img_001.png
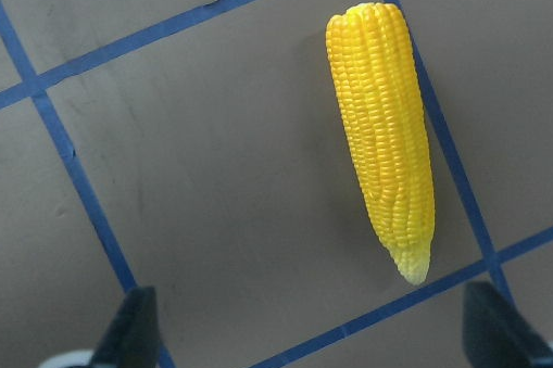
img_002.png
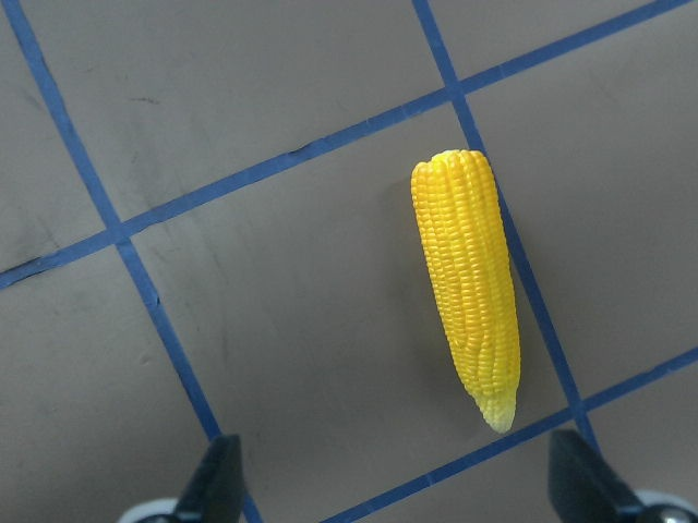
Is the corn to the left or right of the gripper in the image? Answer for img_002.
Right

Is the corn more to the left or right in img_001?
Right

